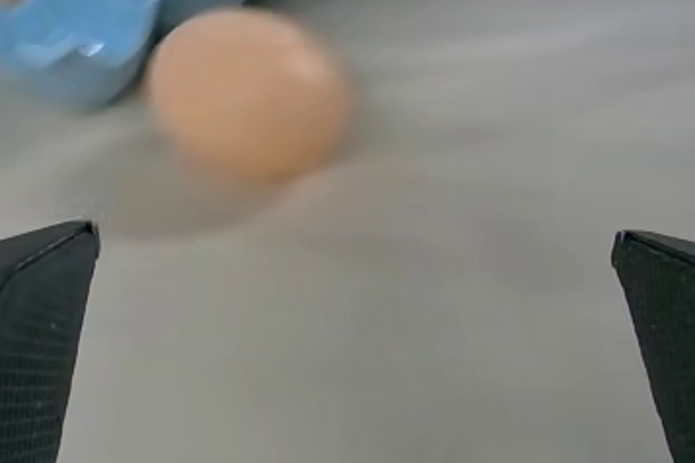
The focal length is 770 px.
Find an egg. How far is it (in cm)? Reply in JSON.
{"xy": [250, 94], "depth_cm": 17.9}
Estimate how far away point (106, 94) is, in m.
0.209
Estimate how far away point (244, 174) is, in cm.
19.3
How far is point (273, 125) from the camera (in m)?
0.181
